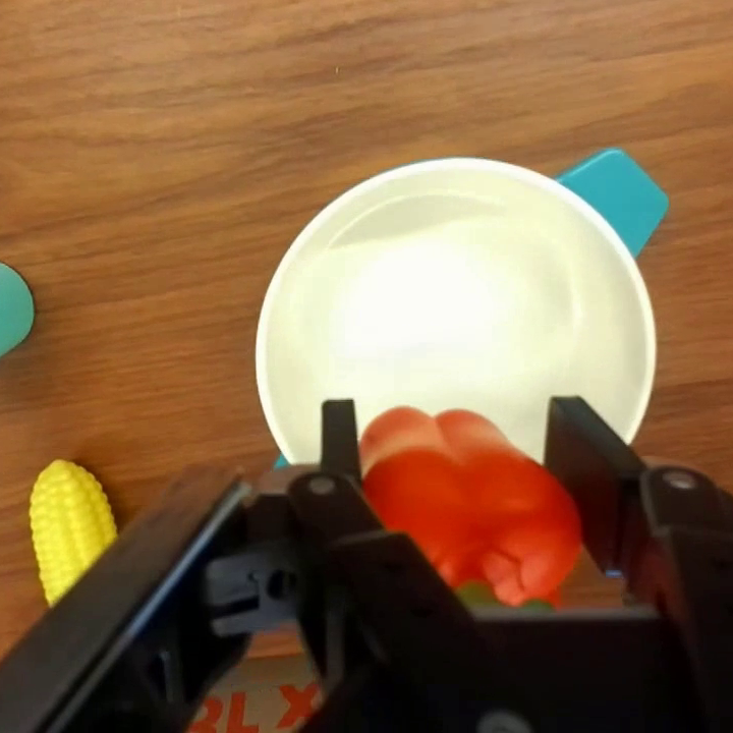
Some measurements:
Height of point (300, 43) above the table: 0 cm
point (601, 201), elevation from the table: 6 cm
